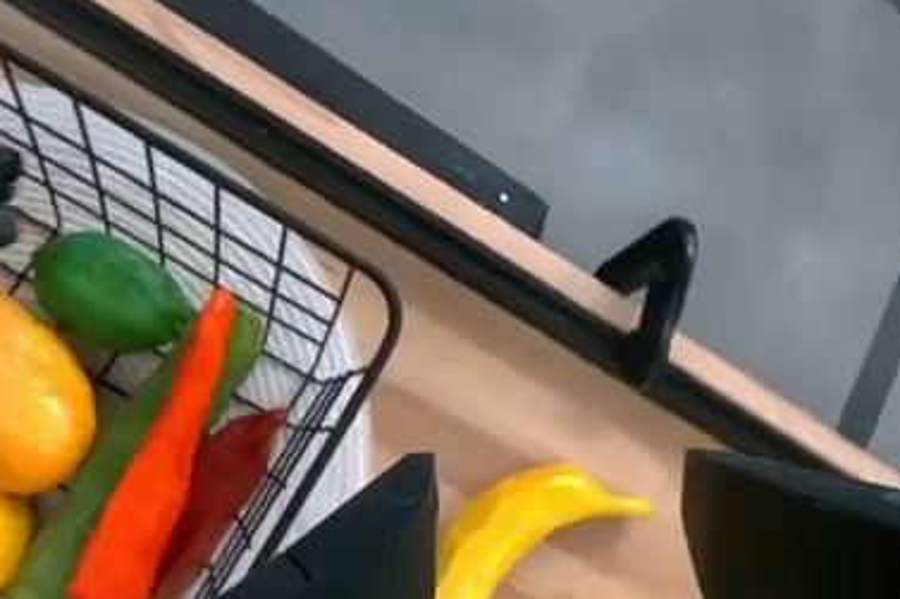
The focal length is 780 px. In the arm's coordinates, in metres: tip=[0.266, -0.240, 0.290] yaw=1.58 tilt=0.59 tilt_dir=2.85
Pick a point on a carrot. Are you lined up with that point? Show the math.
Carrot: at (156, 480)
Going straight down, the gripper lands at: (401, 500)
Error right in the picture ≈ -0.109 m
Error up in the picture ≈ 0.007 m
Picture right, in the arm's axes = (cos(yaw), sin(yaw)) = (cos(1.58), sin(1.58)) = (-0.009, 1.000)
Picture up, in the arm's axes = (-sin(yaw), cos(yaw)) = (-1.000, -0.009)
Move = error right × picture right + error up × picture up = -0.109 × (-0.009, 1.000) + 0.007 × (-1.000, -0.009) = (-0.006, -0.109) m
Goal = tip + move = (0.266, -0.240) + (-0.006, -0.109) = (0.260, -0.349) m
Distance to move = √((-0.006)² + (-0.109)²) = 0.109 m
Lined up (within 0.02 m)? 0.109 ≥ 0.02, so no
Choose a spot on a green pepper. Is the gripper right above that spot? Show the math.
Green pepper: at (111, 468)
Going straight down, the gripper lands at: (401, 500)
Error right in the picture ≈ -0.131 m
Error up in the picture ≈ 0.012 m
Picture right, in the arm's axes = (cos(yaw), sin(yaw)) = (cos(1.58), sin(1.58)) = (-0.009, 1.000)
Picture up, in the arm's axes = (-sin(yaw), cos(yaw)) = (-1.000, -0.009)
Move = error right × picture right + error up × picture up = -0.131 × (-0.009, 1.000) + 0.012 × (-1.000, -0.009) = (-0.011, -0.131) m
Goal = tip + move = (0.266, -0.240) + (-0.011, -0.131) = (0.255, -0.371) m
Distance to move = √((-0.011)² + (-0.131)²) = 0.131 m
Lined up (within 0.02 m)? 0.131 ≥ 0.02, so no
